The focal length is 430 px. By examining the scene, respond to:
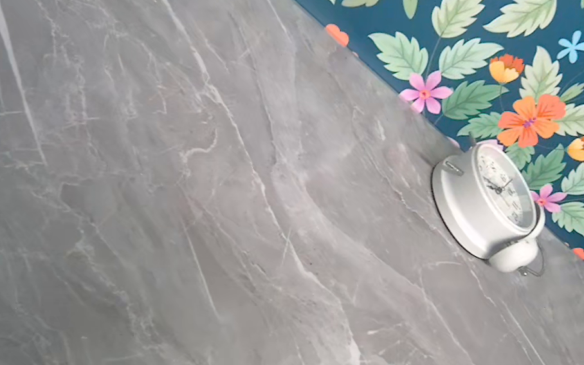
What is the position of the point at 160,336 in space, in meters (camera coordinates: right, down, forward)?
(-0.072, 0.080, 0.240)

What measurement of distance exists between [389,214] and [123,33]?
0.854 ft

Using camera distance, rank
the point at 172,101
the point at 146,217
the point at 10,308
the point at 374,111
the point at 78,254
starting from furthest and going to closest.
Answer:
the point at 374,111 → the point at 172,101 → the point at 146,217 → the point at 78,254 → the point at 10,308

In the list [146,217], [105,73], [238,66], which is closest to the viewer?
[146,217]

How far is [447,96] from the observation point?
1.787ft

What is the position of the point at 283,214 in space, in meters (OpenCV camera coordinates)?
(-0.006, 0.024, 0.329)

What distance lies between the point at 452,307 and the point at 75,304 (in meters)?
0.314

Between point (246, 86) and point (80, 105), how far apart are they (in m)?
0.135

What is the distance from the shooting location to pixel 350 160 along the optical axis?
0.408 metres

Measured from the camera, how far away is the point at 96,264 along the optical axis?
24.0 cm

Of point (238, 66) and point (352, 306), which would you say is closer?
point (352, 306)

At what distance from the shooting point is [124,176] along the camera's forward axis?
0.273 meters

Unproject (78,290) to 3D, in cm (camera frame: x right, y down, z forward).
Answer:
(-10.9, 5.3, 22.9)

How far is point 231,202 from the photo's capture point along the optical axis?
12.16 inches

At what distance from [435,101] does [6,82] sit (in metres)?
0.458

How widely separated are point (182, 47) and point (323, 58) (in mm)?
161

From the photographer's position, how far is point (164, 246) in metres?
0.266

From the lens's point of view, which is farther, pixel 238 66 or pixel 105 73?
pixel 238 66

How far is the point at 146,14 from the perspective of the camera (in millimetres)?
346

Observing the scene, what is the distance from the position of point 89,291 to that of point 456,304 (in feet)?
1.041

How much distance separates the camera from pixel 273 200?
1.085 feet

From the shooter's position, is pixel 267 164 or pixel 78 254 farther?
pixel 267 164

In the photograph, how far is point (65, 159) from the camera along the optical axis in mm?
257
